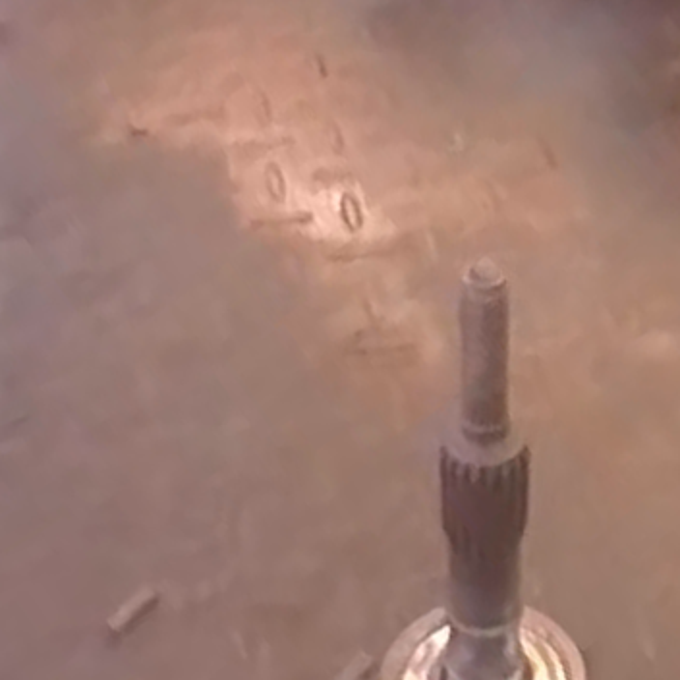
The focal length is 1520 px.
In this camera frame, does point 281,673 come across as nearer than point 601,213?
Yes

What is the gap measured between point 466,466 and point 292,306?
0.261m

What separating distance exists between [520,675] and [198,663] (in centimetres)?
11.6

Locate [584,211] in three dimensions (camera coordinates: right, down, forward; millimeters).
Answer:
(100, -52, 622)

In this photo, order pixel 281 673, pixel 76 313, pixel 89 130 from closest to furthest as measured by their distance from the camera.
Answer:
1. pixel 281 673
2. pixel 76 313
3. pixel 89 130

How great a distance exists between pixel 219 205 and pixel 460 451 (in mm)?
330

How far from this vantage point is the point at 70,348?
0.579 metres

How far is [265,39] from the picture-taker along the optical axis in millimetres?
745

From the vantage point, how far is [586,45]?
726mm

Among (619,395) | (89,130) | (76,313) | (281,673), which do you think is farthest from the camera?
(89,130)

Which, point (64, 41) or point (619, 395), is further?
point (64, 41)

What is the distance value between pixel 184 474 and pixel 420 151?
0.204 m

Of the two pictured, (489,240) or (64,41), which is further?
(64,41)

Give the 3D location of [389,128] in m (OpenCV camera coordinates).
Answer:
(0.021, -0.090, 0.661)

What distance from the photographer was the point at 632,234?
2.001 ft

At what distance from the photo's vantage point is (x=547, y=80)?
704 millimetres

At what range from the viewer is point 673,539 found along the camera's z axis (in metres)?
0.475

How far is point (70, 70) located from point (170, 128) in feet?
0.210

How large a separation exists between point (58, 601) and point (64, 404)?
10.5cm

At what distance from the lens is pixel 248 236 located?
61.1 centimetres

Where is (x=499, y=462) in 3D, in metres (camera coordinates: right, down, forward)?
(0.034, 0.026, 0.318)

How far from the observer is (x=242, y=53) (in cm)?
73.9

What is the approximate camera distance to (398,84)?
698 mm
